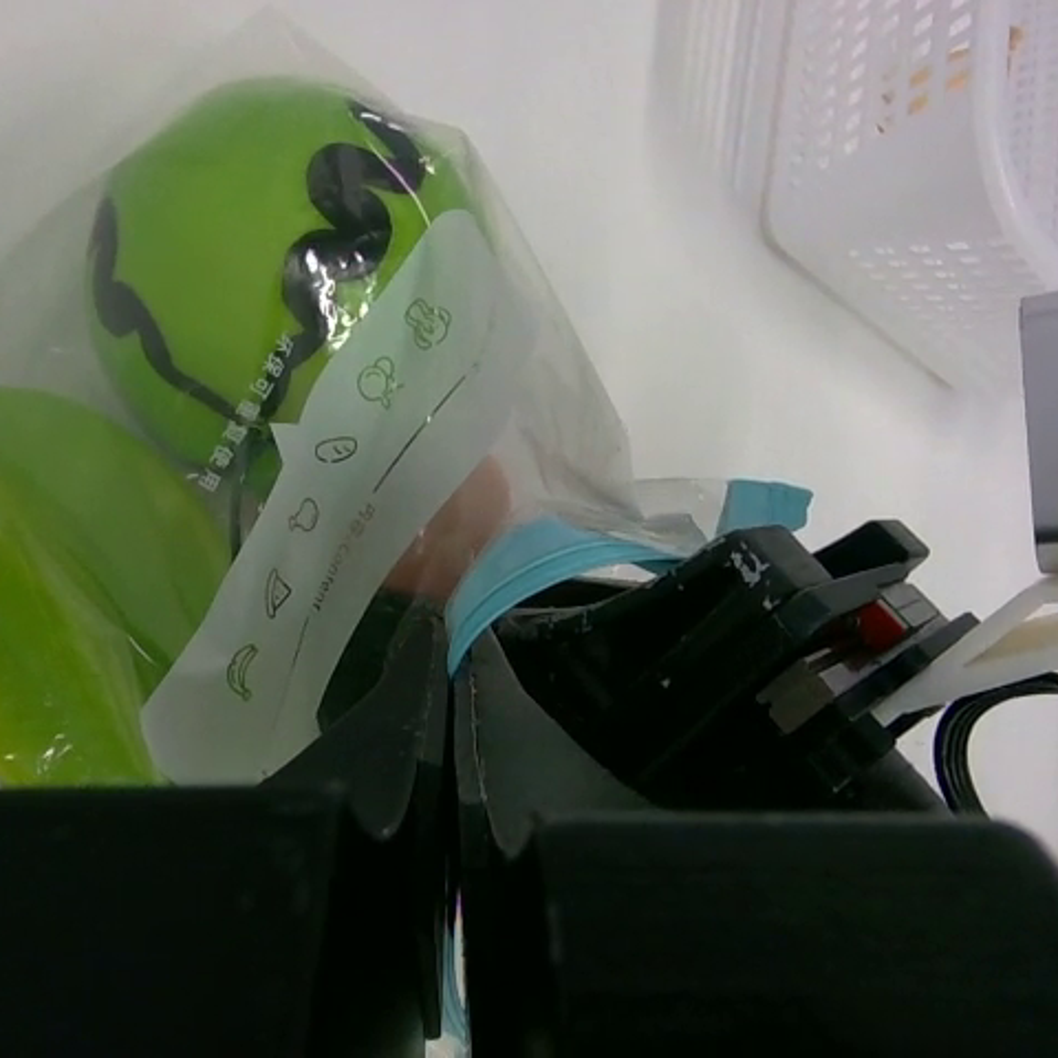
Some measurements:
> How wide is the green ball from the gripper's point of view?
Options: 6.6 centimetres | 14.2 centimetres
6.6 centimetres
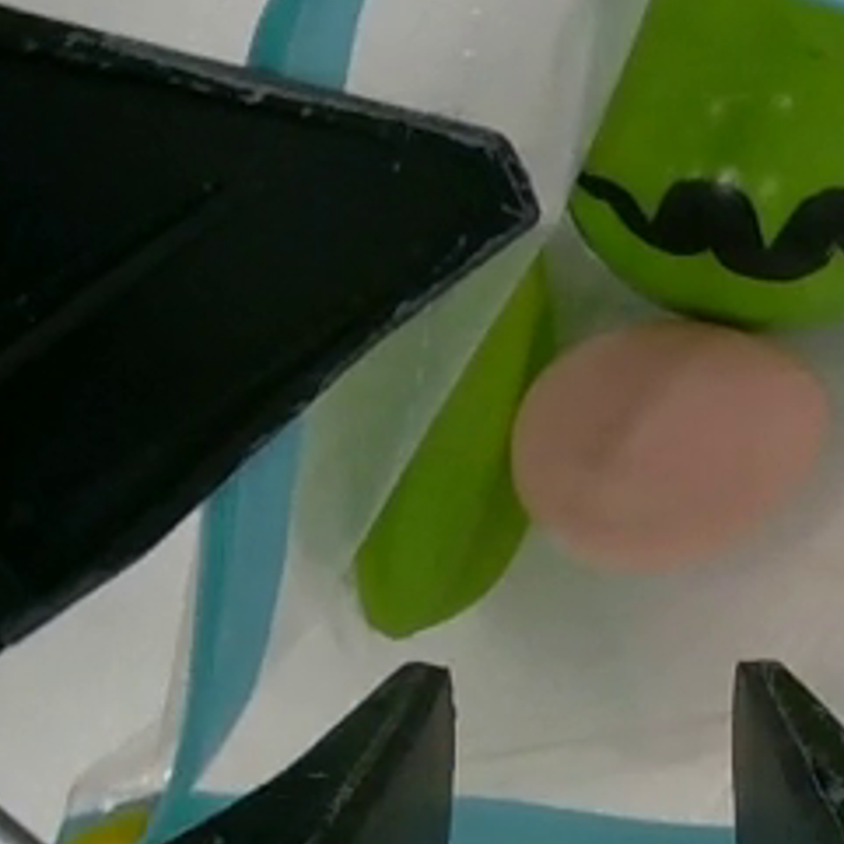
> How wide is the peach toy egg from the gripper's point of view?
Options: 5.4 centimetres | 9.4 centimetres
5.4 centimetres
